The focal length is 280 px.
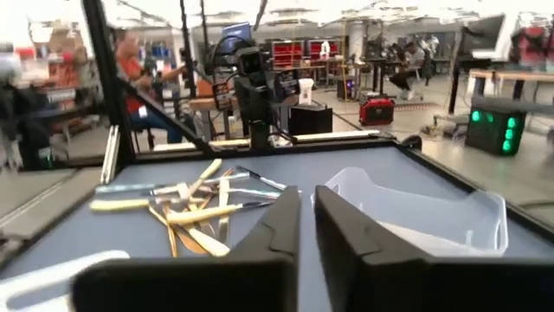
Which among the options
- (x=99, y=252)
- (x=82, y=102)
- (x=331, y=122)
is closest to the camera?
(x=99, y=252)

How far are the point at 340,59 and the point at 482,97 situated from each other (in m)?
2.396

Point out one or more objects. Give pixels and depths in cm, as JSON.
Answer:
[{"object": "silverware", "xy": [195, 204], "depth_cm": 49.6}]

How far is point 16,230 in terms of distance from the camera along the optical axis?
43.5 centimetres

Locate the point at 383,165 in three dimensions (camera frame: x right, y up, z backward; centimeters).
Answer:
(24.5, -2.5, -64.7)

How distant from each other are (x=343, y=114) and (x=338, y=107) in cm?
24.5

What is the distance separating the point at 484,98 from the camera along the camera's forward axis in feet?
10.589

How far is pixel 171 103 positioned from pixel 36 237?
5.745ft

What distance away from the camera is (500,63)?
10.693 feet

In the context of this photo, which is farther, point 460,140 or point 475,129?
point 460,140

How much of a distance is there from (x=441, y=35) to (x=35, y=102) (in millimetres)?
5638

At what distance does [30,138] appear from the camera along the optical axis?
2.324 ft

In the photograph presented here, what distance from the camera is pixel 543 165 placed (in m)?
2.668

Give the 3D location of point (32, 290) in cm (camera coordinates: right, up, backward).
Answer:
(-20.3, -11.3, -23.1)

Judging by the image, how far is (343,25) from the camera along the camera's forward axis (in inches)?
191.85

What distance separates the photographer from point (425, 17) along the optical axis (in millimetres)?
4719

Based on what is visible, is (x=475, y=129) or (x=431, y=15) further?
(x=431, y=15)

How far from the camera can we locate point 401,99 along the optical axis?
5.017 metres
